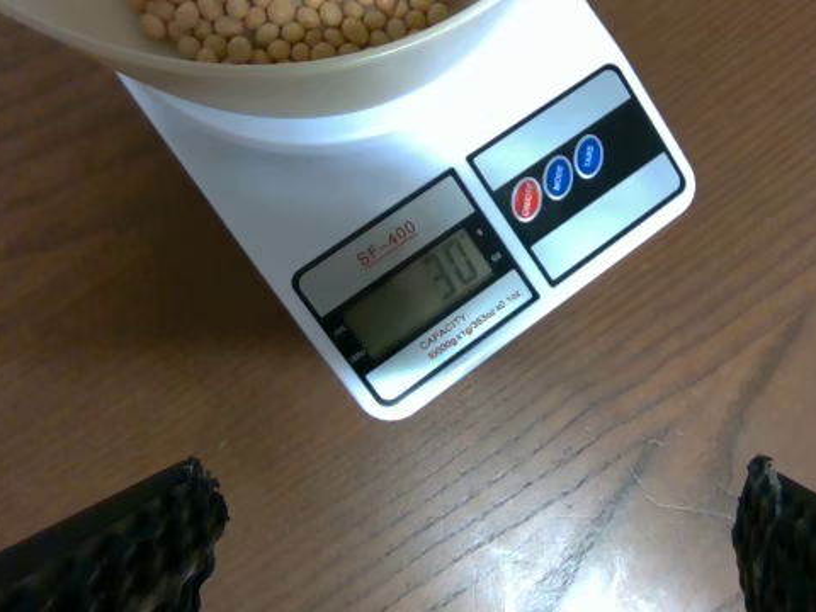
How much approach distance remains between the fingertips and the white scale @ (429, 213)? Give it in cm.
11.4 cm
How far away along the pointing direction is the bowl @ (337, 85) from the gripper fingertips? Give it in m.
0.056 m
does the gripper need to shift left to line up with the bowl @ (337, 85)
yes
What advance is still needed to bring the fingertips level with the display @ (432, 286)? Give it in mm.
104 mm
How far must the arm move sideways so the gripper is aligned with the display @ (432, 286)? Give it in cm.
1.7 cm left
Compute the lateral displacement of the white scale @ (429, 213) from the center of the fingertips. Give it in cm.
1.8 cm left
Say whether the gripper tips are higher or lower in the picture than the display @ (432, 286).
lower
